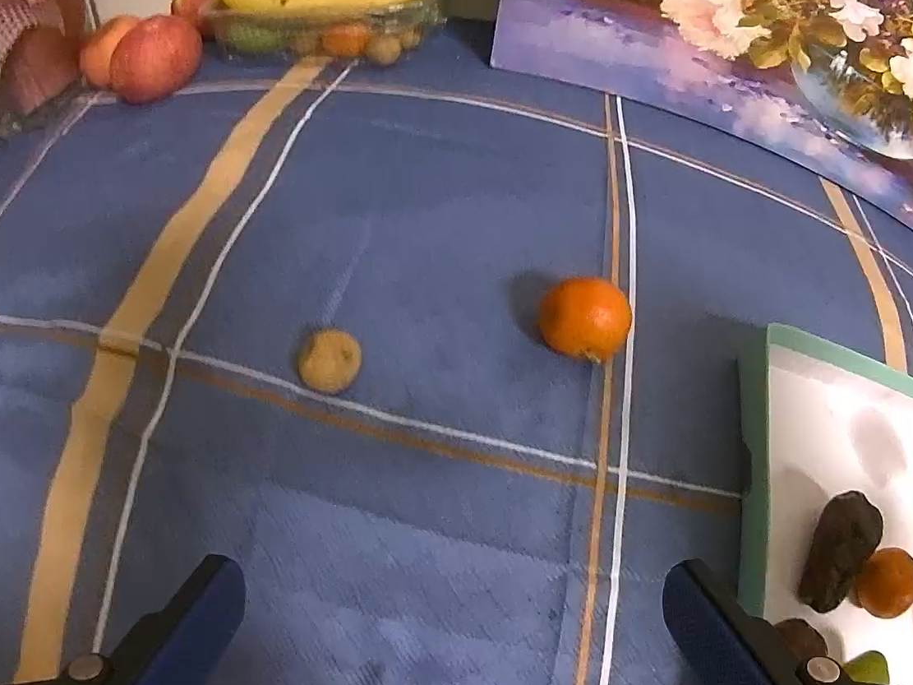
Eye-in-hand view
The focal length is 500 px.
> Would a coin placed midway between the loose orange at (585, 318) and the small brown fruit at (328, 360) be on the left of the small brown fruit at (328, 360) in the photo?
no
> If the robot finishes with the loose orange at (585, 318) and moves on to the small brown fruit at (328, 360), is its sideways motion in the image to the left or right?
left
